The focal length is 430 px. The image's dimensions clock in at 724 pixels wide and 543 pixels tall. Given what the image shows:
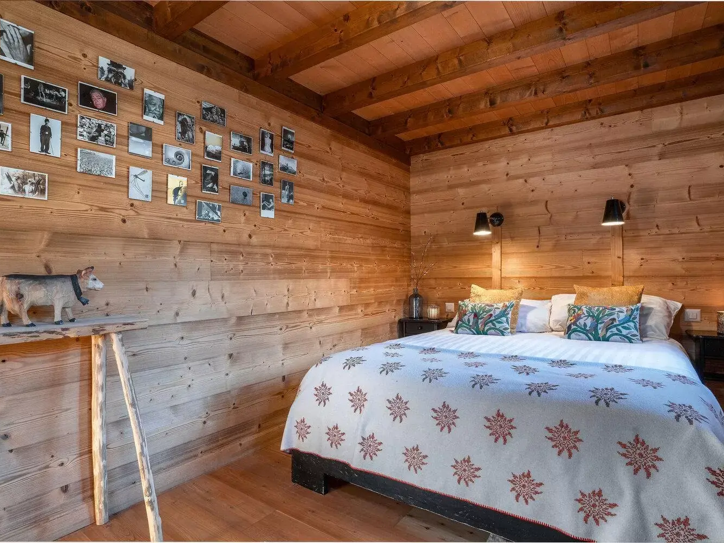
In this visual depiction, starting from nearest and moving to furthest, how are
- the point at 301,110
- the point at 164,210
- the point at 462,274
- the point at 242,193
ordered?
the point at 164,210 < the point at 242,193 < the point at 301,110 < the point at 462,274

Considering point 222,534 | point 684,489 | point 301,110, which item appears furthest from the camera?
point 301,110

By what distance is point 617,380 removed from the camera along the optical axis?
1.83 m

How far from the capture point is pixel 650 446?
148 centimetres

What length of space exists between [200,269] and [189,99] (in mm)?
1001

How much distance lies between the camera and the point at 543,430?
5.39 ft

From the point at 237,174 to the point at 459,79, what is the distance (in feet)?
6.01

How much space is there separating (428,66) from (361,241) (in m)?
1.59

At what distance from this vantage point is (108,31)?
213 cm

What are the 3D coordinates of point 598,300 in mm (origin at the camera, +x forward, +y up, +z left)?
(3202, -214, -1761)

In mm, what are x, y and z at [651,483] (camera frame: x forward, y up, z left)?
(1445, -714, -972)

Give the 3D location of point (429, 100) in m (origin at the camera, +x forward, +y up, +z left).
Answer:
(3.63, 1.45, -0.57)

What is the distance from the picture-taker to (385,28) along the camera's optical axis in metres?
2.32

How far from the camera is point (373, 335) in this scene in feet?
13.5

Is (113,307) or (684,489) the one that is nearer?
(684,489)

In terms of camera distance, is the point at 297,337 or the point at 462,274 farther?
the point at 462,274

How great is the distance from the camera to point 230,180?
2.72m

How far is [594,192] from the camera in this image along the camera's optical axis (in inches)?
147

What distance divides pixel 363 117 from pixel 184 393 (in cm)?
281

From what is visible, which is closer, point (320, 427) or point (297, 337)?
point (320, 427)

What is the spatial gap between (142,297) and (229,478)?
114 centimetres

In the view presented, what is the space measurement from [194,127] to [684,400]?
107 inches

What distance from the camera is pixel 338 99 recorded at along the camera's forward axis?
3403 mm
